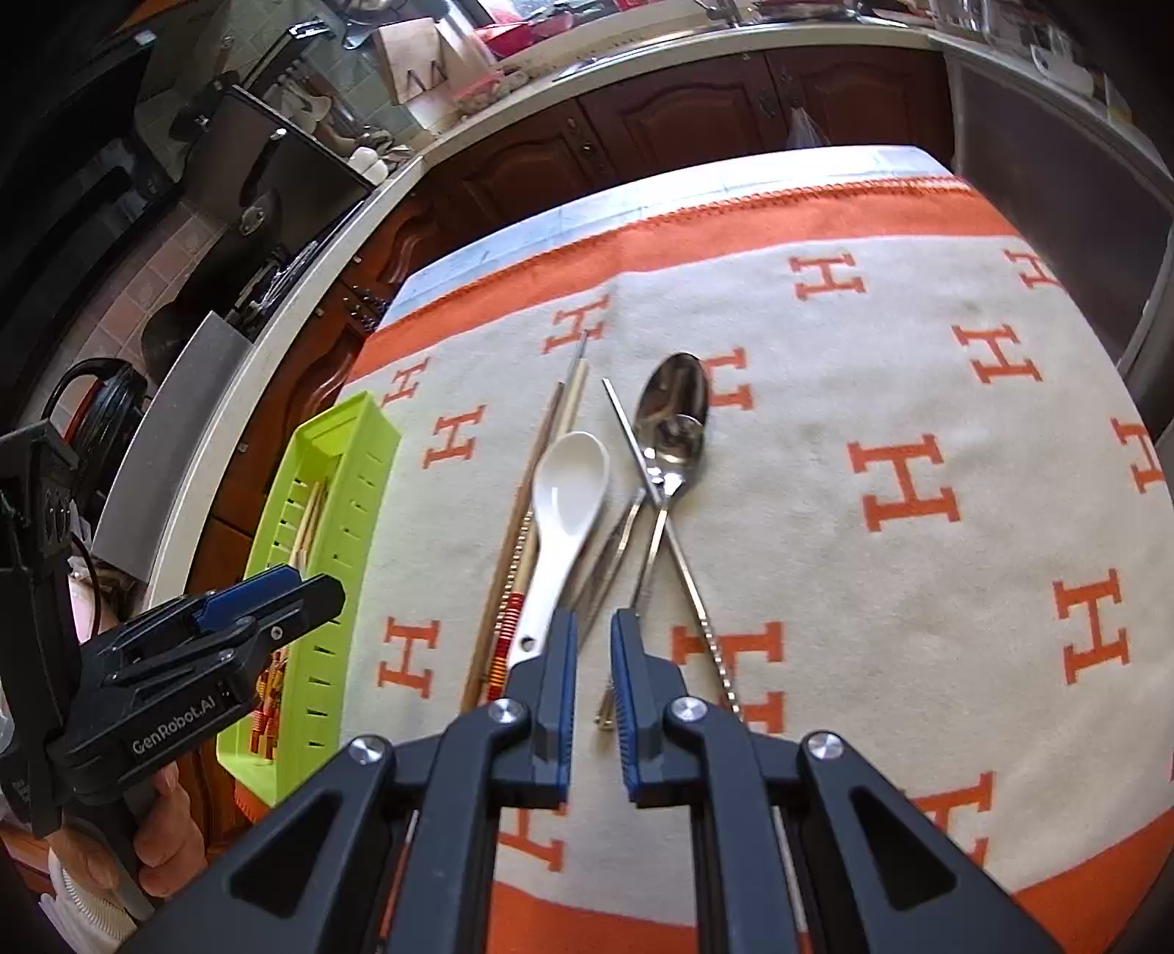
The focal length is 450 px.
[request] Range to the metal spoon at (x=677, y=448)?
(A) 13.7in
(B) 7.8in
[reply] B
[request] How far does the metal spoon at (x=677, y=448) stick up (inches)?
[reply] 0.7in
